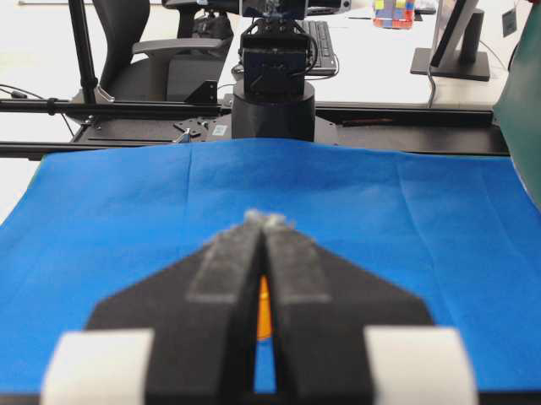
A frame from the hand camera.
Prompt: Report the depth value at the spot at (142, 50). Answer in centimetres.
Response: 148.6 cm.

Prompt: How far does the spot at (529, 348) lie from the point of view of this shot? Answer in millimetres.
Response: 506 mm.

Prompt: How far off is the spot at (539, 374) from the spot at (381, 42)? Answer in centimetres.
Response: 109.6 cm.

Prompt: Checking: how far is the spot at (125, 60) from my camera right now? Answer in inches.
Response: 66.6 in.

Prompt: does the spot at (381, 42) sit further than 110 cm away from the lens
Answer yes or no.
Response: Yes.

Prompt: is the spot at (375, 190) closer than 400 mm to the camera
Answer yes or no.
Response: No.

